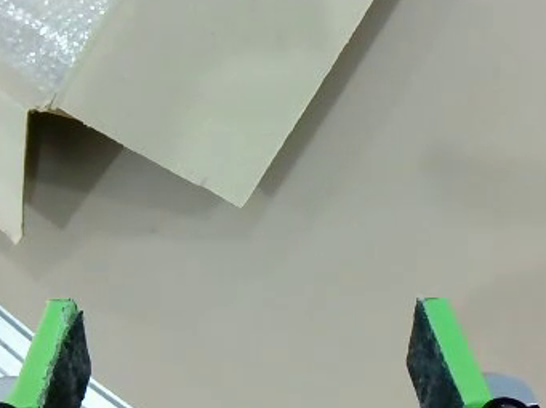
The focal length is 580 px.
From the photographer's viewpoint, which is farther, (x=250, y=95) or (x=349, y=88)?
(x=349, y=88)

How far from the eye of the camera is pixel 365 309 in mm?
373

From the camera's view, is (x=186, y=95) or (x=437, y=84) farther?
(x=437, y=84)

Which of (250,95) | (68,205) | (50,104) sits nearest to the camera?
(50,104)

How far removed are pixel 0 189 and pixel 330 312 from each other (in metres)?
0.23

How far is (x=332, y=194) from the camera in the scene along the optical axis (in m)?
0.38

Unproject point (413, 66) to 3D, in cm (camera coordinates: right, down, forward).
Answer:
(9.2, -9.0, 36.4)

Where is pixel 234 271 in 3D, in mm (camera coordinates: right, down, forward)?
(-26, 45, 387)

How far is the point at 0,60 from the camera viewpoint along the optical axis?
1.195 ft

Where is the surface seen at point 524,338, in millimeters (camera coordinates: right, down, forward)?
(167, 92, 356)

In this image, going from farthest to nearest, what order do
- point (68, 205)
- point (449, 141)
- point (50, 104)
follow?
point (68, 205) → point (449, 141) → point (50, 104)

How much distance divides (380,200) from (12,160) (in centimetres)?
23.3

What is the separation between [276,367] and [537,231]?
19.7cm

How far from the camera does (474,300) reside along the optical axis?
0.36 meters

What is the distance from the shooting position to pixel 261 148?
1.125 feet

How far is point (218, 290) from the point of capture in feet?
1.28

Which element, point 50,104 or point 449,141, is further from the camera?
point 449,141

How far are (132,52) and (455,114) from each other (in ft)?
0.68

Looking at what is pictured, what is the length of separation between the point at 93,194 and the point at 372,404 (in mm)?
243

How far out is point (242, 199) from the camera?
13.79 inches

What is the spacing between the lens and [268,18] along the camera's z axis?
12.59 inches

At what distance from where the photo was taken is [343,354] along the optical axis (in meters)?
0.38

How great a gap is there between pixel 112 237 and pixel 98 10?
0.16 m
